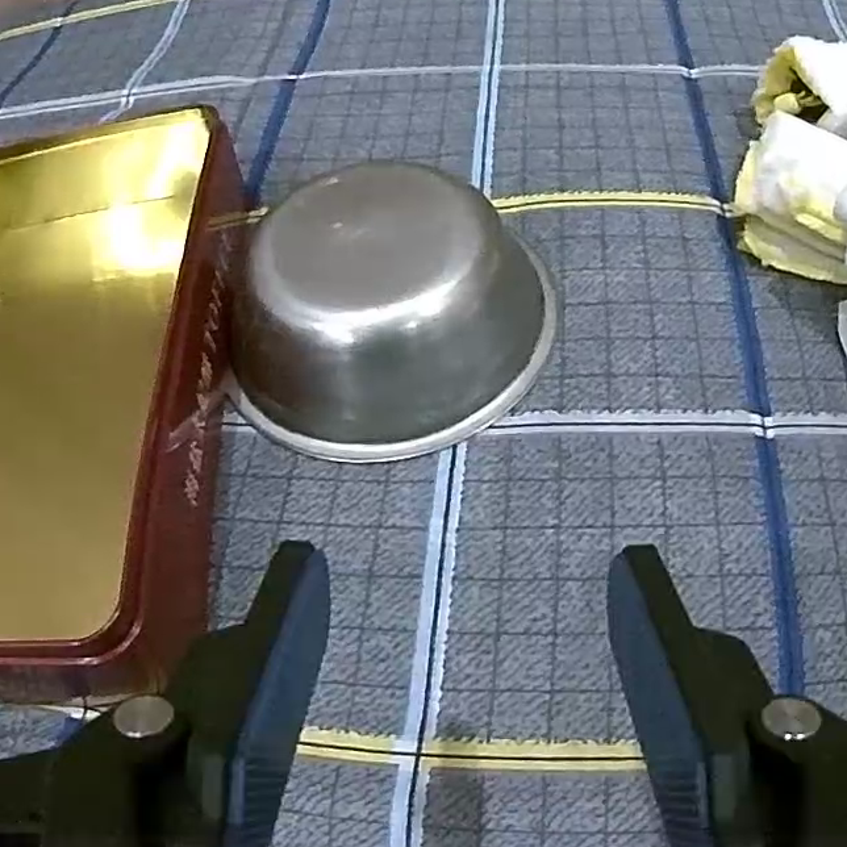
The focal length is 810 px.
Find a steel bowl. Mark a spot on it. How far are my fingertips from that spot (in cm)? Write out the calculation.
Where the fingertips would meet: pixel (463, 552), depth ≈ 13.1 cm
Steel bowl: pixel (395, 318), depth ≈ 25.0 cm
Forward = object depth − fingertip depth = 25.0 − 13.1 = 11.9 cm
Right of the fingertips ≈ -2.1 cm
Down from the fingertips ≈ -4.2 cm
Total distance = √(forward² + right² + down²) = √(11.9² + (-2.1)² + (-4.2)²) = 12.8 cm
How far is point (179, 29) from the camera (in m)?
0.461
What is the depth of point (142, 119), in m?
0.323
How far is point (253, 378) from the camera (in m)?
0.272
